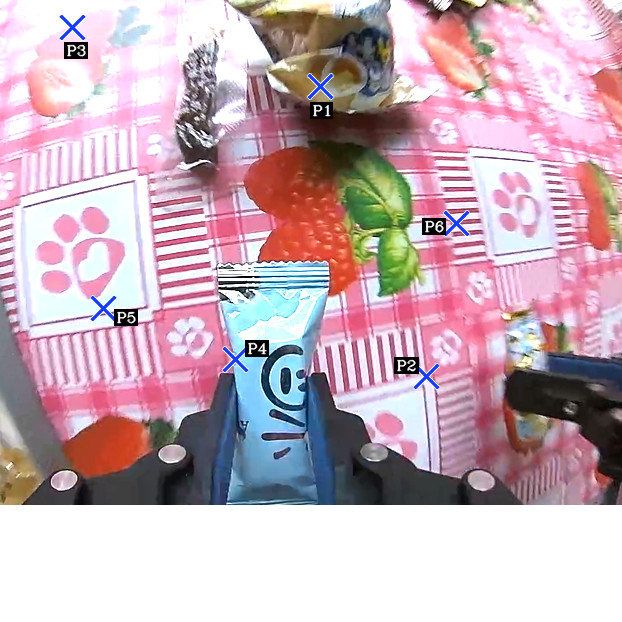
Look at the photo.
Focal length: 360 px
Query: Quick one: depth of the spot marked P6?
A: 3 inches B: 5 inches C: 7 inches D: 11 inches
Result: C
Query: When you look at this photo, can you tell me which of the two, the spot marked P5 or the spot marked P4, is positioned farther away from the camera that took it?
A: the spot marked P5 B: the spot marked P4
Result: A
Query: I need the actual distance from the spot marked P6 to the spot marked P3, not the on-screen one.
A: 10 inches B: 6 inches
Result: A
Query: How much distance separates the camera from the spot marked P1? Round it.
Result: 6 inches
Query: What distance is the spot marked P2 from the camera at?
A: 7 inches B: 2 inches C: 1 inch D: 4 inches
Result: A
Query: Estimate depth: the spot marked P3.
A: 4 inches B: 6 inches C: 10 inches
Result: B
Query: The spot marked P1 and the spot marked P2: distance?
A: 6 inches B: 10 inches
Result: A
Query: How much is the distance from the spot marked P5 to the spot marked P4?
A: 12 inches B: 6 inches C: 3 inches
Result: C
